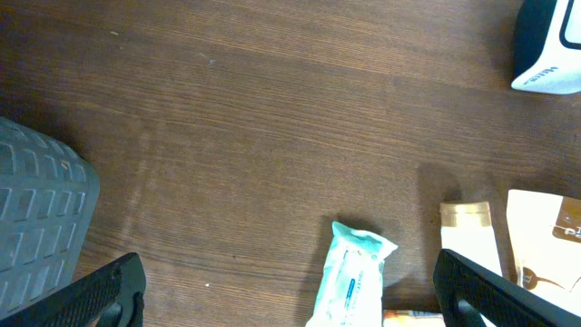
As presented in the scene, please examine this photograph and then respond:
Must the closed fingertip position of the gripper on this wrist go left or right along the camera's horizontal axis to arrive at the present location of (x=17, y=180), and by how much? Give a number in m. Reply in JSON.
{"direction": "left", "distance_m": 0.194}

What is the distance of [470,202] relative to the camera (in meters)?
0.354

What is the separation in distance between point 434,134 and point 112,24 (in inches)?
16.74

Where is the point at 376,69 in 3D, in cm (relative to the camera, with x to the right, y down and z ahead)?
(10.7, -11.9, 37.1)

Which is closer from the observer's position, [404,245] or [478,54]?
[404,245]

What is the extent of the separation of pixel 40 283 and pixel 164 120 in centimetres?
19.8

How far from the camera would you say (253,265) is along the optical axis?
33.6cm

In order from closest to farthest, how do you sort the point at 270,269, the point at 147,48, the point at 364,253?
1. the point at 364,253
2. the point at 270,269
3. the point at 147,48

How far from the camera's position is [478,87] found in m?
0.373

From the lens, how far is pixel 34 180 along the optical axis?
0.223m

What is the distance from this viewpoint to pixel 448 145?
36.2 cm

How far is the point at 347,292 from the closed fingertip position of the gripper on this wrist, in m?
0.239

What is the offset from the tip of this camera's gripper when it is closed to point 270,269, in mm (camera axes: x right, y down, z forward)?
(-23, 86, 241)

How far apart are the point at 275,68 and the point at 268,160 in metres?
0.115

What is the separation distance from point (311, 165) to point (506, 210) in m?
0.242

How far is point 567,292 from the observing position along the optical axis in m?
0.344

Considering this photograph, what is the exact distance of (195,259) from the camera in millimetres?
334

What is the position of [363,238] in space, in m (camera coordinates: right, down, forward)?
(0.078, 0.080, 0.317)

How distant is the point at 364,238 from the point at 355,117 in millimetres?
144

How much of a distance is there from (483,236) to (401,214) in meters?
0.084

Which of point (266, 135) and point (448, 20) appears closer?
point (266, 135)

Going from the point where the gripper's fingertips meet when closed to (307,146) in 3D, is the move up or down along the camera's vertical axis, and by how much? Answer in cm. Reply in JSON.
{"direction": "up", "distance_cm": 5.4}

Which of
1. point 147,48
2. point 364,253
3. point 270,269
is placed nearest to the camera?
point 364,253

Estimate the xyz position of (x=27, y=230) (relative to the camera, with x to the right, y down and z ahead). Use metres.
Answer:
(-0.205, 0.052, 0.227)

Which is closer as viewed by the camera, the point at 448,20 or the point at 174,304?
the point at 174,304

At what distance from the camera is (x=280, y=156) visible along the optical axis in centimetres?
35.3

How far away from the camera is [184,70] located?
0.362 m
